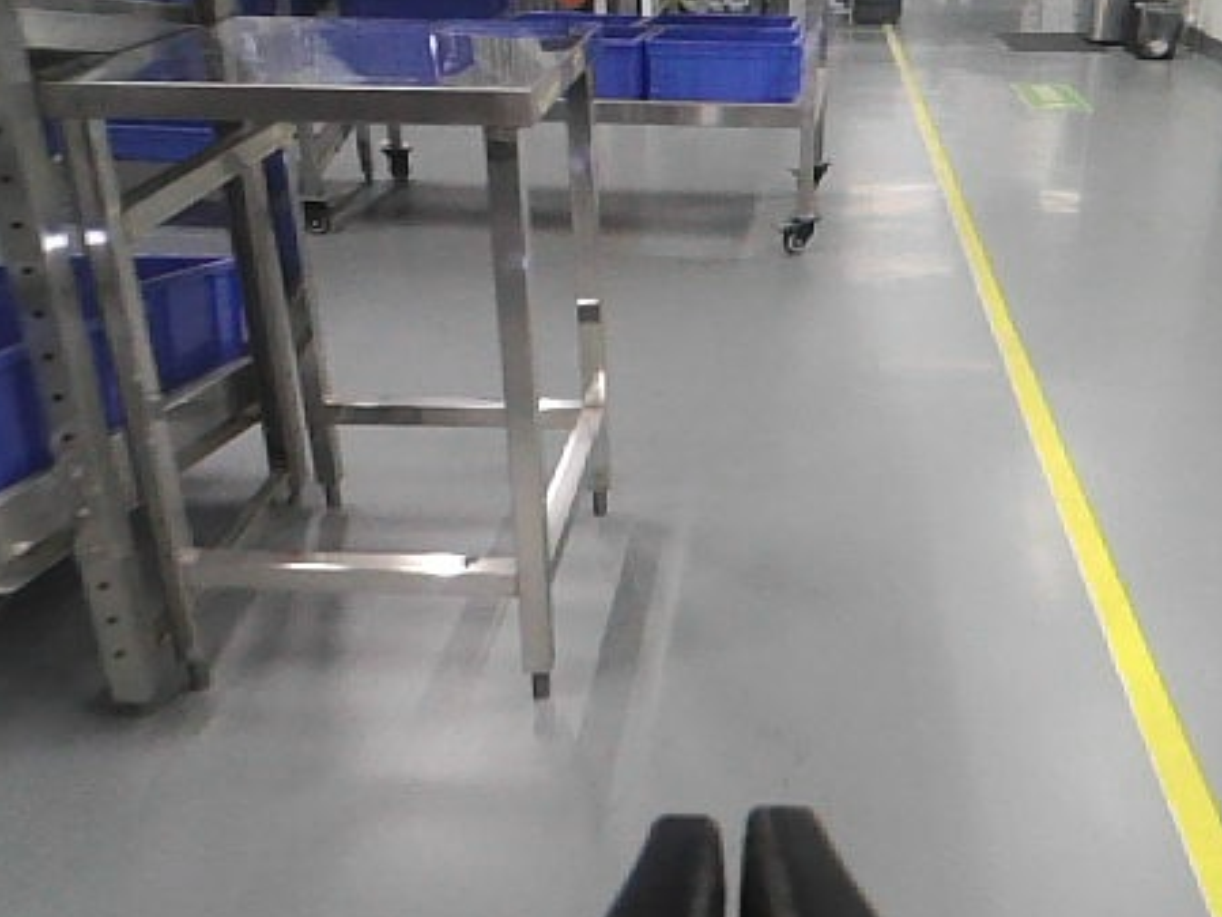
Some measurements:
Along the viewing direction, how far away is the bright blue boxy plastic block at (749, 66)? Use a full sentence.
The distance between the lens and the bright blue boxy plastic block at (749, 66) is 363.9 centimetres.
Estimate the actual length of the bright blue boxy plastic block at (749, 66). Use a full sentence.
Tip to tip, the bright blue boxy plastic block at (749, 66) measures about 41.4 centimetres.
